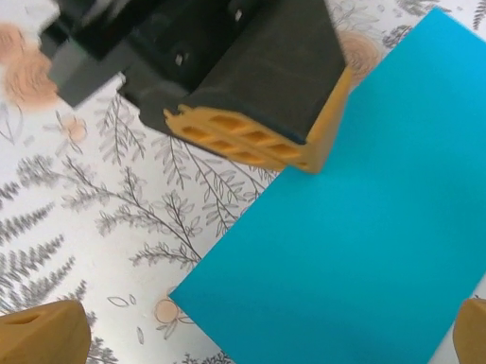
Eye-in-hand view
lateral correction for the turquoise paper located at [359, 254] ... right
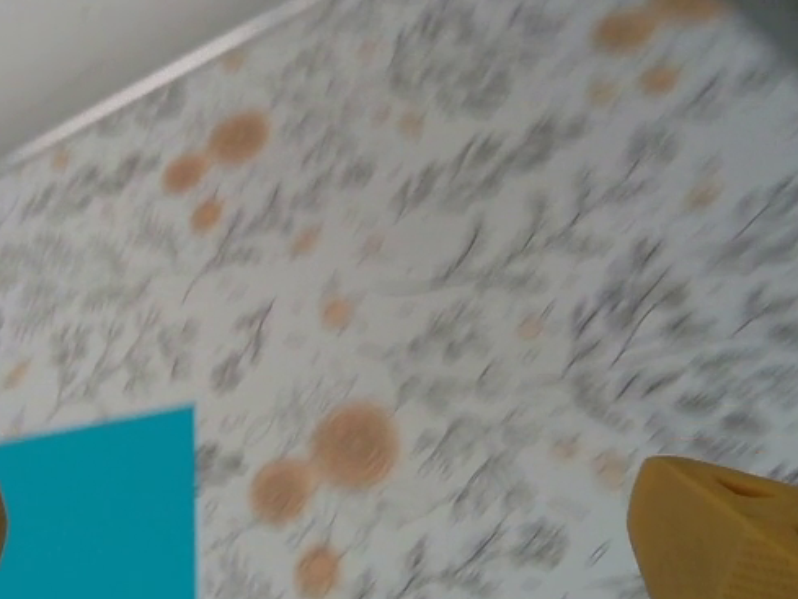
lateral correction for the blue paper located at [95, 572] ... left
